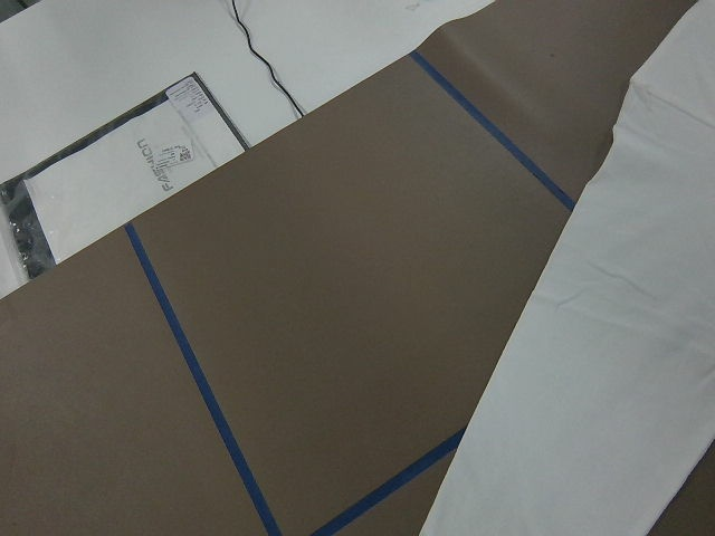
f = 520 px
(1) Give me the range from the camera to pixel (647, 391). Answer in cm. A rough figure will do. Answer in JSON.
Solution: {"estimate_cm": 44}
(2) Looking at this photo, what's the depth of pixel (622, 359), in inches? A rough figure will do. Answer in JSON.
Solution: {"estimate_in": 18}
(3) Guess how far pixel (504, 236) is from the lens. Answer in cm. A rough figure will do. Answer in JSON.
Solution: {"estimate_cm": 52}
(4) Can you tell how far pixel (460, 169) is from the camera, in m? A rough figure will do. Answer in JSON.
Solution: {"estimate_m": 0.56}
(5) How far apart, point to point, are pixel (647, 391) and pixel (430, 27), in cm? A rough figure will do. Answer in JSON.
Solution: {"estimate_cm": 62}
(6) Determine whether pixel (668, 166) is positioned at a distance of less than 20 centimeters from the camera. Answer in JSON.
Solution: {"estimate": false}
